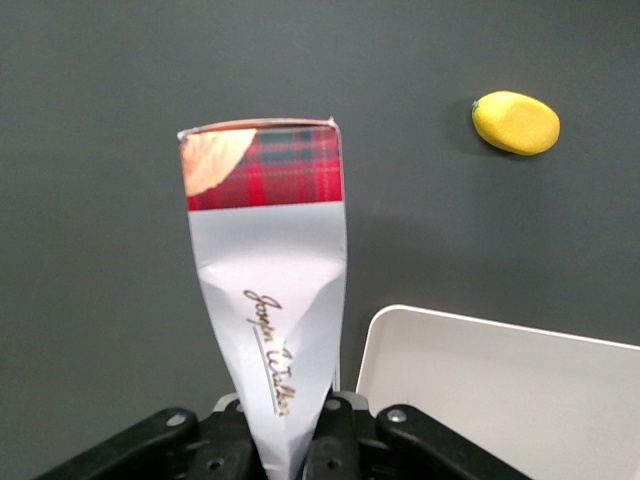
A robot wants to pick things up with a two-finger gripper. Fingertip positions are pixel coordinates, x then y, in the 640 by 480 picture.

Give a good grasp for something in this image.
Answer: [[491, 157], [526, 91]]

